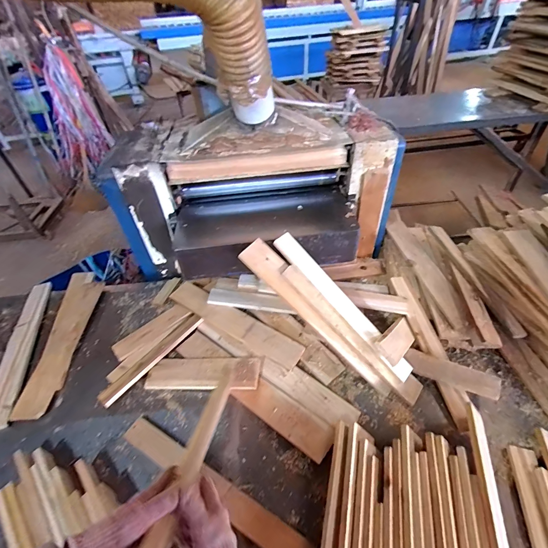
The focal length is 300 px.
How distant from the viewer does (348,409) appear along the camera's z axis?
736mm

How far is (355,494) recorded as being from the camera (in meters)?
0.584

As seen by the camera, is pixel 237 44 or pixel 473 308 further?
pixel 473 308

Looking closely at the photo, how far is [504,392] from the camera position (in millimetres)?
763

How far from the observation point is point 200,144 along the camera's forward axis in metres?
0.838

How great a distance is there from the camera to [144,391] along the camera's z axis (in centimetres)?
81.9

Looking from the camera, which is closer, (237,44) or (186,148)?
(237,44)

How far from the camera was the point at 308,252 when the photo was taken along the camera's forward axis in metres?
0.872

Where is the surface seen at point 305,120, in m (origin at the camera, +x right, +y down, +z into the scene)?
(0.092, -0.447, 0.882)

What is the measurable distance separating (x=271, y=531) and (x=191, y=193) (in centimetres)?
88.8

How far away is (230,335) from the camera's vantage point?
0.903m

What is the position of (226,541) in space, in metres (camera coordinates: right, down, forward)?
(-0.064, 0.361, 0.410)

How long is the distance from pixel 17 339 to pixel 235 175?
34.15 inches

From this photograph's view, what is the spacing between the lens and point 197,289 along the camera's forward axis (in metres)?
1.039

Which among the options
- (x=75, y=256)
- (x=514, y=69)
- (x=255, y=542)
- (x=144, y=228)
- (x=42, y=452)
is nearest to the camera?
(x=255, y=542)

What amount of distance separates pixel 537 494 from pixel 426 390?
26.1 cm

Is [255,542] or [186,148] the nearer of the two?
[255,542]

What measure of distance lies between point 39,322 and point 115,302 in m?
0.246

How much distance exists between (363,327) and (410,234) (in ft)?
1.730

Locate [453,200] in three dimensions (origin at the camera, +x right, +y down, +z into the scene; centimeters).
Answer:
(124.5, -50.7, 210.2)

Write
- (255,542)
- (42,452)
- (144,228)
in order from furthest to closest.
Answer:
(144,228) → (42,452) → (255,542)

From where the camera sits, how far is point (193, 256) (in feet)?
2.847

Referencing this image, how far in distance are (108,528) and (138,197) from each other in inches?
30.30
